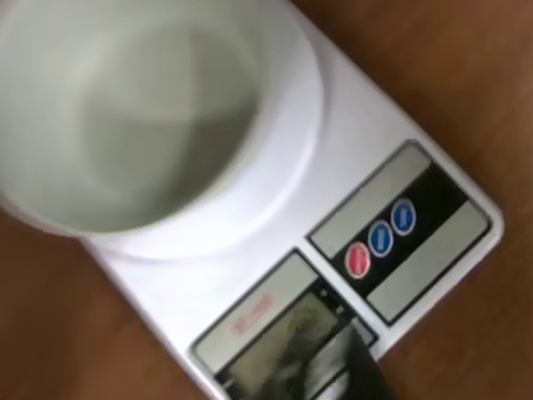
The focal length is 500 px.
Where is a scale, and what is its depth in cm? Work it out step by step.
Pixel: (374, 228)
Endpoints: (152, 329), (386, 96)
Span in the image = √((386 - 152)² + (329 - 96)²) = 330 px
Physical span ≈ 15.3 cm
Distance from the camera = focal length × physical span / span in the image = 500 × 15.3 / 330 = 23.2 cm
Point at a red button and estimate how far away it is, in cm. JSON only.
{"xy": [358, 254], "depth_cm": 22.7}
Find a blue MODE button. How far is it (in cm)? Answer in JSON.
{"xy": [402, 212], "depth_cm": 22.8}
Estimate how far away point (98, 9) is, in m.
0.219
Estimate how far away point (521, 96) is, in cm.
25.2
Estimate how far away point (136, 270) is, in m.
0.231
